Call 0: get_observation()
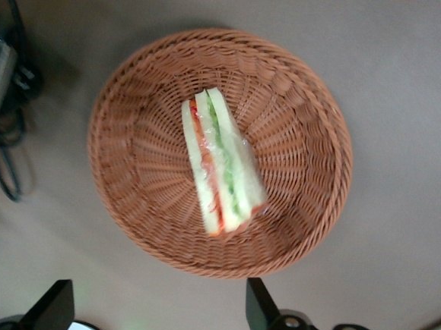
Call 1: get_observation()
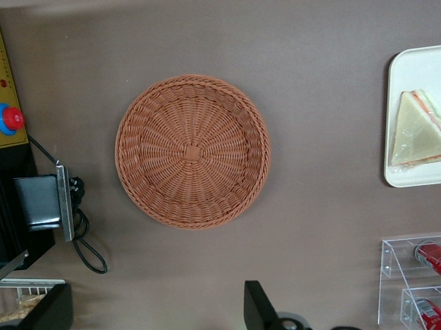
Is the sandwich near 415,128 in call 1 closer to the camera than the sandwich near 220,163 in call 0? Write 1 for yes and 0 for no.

0

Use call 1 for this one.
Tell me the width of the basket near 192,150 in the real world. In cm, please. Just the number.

29.0

